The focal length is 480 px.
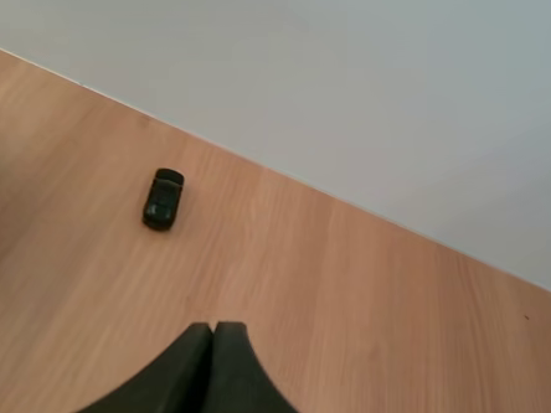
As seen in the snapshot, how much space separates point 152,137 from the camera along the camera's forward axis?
477 millimetres

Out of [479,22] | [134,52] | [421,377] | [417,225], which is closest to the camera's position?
[479,22]

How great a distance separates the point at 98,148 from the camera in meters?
0.442

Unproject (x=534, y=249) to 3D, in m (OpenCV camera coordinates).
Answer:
(0.284, 0.048, 0.526)

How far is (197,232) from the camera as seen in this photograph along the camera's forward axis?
42.3 cm

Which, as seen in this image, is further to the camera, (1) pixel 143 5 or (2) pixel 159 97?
(2) pixel 159 97

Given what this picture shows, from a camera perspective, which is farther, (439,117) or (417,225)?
(417,225)

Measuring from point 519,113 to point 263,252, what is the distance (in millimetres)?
256

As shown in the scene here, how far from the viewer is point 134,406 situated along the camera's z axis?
7.2 cm

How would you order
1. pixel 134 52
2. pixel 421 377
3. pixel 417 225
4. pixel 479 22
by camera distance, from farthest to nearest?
pixel 417 225 > pixel 134 52 > pixel 421 377 > pixel 479 22

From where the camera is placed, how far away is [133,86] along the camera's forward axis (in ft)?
1.561

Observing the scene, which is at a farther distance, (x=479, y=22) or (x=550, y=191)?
(x=550, y=191)

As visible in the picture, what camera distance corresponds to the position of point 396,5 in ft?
1.234

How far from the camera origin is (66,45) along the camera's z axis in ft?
1.501

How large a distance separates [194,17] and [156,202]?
16.3cm

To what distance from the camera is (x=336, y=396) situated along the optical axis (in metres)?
0.372

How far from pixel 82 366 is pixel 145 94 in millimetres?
273

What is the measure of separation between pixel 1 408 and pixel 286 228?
0.892 feet

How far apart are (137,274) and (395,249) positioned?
0.268 meters

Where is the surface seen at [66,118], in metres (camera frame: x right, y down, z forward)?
(-0.197, -0.083, 0.450)

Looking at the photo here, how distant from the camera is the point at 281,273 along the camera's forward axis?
429 mm

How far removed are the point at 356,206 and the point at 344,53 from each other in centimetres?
17.6

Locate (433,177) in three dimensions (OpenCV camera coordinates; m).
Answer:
(0.159, -0.029, 0.485)
